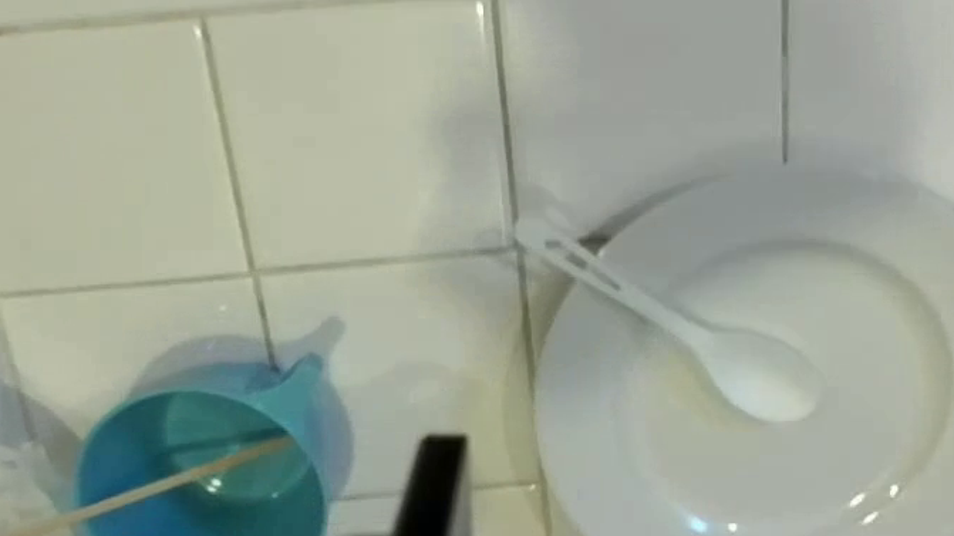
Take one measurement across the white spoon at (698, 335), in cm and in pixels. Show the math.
Physical size ≈ 14.9 cm
Endpoints: (518, 223), (815, 408)
Apparent size = √((815 − 518)² + (408 − 223)²) = 350 px
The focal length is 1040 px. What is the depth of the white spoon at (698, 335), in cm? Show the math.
Depth = focal length × physical size ÷ apparent size = 1040 × 14.9 ÷ 350 = 44.3 cm
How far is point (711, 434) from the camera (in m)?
0.457
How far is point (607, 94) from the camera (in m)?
0.410
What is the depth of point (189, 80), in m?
0.404
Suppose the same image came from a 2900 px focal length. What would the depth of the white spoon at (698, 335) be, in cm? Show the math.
Depth = focal length × physical size ÷ apparent size = 2900 × 14.9 ÷ 350 = 123.5 cm
